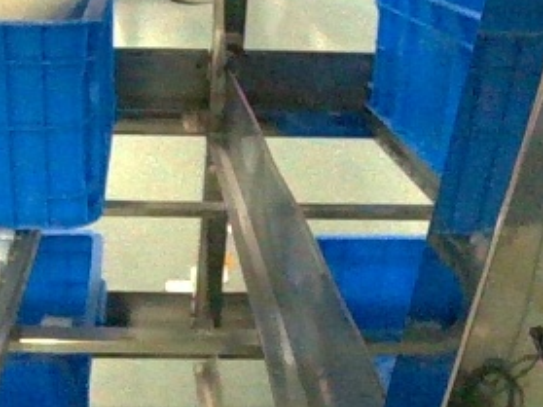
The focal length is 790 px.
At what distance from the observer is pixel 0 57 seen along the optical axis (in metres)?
0.534

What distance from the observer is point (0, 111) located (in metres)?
0.551

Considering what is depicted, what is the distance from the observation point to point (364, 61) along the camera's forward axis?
38.38 inches

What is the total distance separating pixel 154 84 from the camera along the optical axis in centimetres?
97.2

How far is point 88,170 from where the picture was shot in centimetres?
60.1

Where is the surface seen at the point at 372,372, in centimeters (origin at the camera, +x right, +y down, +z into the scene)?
(5.0, 8.6, 42.1)

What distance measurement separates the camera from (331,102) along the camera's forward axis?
0.985m

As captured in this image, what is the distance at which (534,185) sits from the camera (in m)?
0.201

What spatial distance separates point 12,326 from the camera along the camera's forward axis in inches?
21.58

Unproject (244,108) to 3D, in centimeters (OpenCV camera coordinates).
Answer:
(-3.0, -10.0, 82.5)

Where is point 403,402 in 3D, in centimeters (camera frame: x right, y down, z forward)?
(4.4, 6.7, 28.3)

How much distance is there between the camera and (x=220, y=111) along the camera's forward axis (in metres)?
0.936
